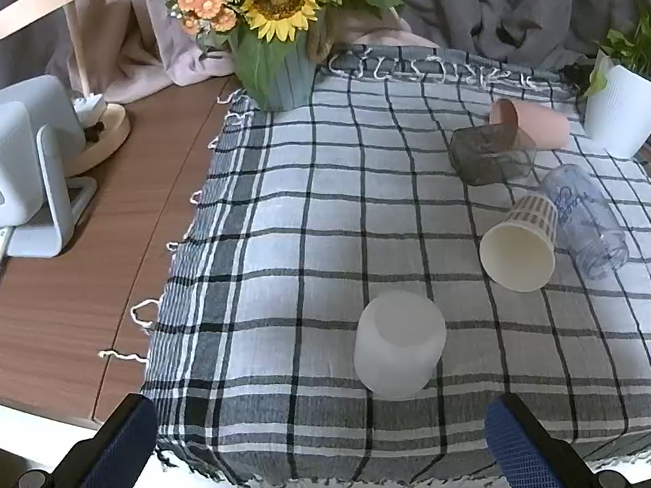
Q1. Were the wrist camera rolled upside down about its lens axis, would the frosted white cup at column 399, row 344 show up to the right or left of the sunflower vase at column 278, row 64?
A1. left

Q2. Which way should I push the sunflower vase at column 278, row 64 to get it farther from the dark square cup at column 491, row 155: left or right, from the camera's view?
A2. left

Q3. Does a push to the right in the image carry the frosted white cup at column 399, row 344 away from or toward the grey projector at column 0, row 161?
A3. away from

Q4. Once the photo is flipped left to right, which side of the frame holds the pink cup at column 532, row 126, left or right?
A4. left

